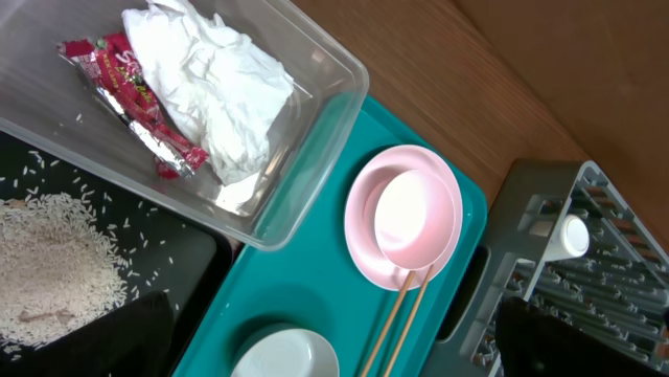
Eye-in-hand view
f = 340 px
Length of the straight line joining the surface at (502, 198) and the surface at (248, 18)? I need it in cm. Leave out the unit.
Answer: 42.1
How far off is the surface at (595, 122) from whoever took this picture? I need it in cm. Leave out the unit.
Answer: 54.9
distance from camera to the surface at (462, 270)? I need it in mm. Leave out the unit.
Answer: 493
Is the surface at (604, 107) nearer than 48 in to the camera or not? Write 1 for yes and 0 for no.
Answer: 1
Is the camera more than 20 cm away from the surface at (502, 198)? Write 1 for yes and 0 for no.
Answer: 1
